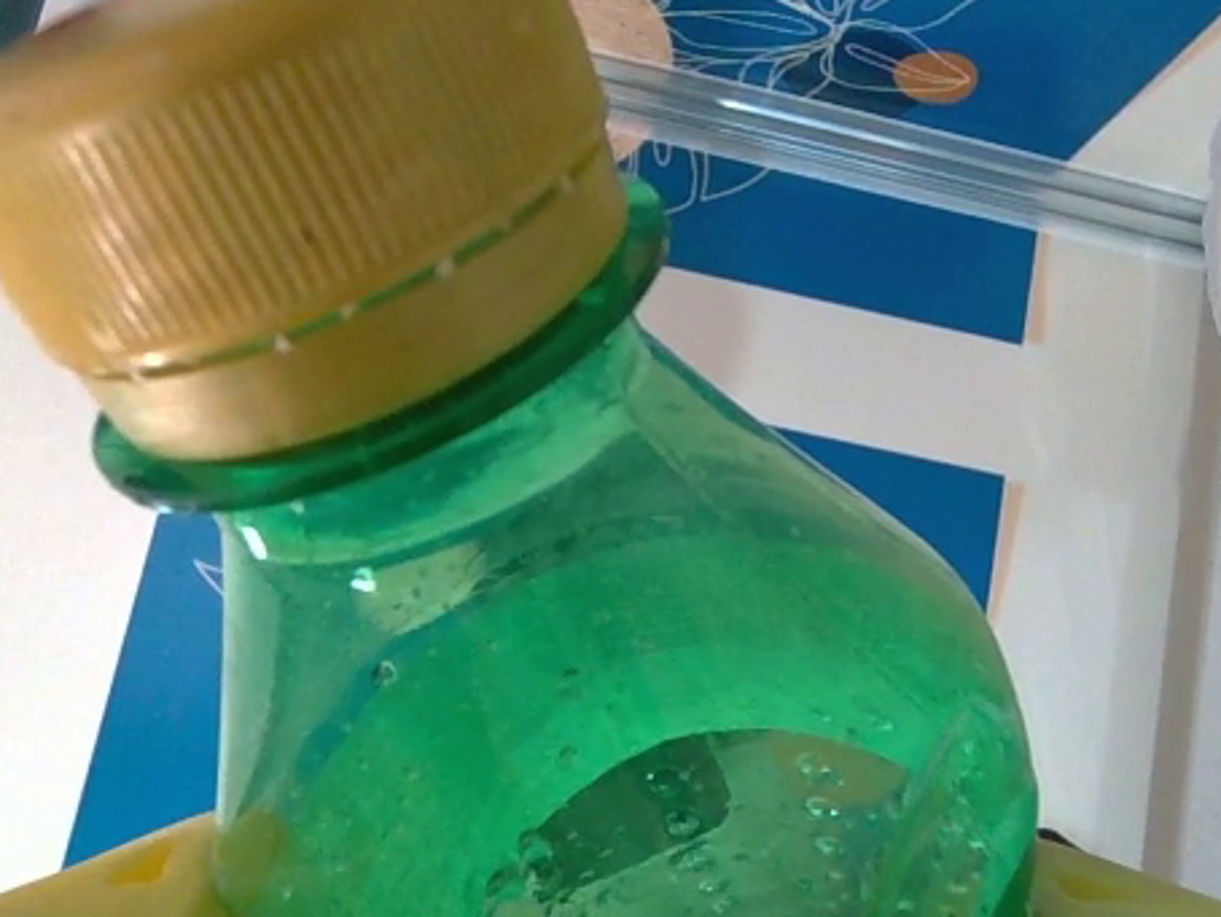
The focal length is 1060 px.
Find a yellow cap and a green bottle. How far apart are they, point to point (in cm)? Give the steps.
Yellow cap: pixel (294, 181), depth ~ 5.8 cm
Green bottle: pixel (630, 781), depth ~ 6.6 cm
Offset across the image ~ 4.0 cm
Depth offset = 6.6 - 5.8 = 0.8 cm
Total distance = sqrt(offset across the image**2 + depth offset**2) = sqrt(4.0**2 + 0.8**2) = 4.1 cm
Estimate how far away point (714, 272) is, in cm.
81.8
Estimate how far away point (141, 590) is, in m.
0.76
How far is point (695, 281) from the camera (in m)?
0.82
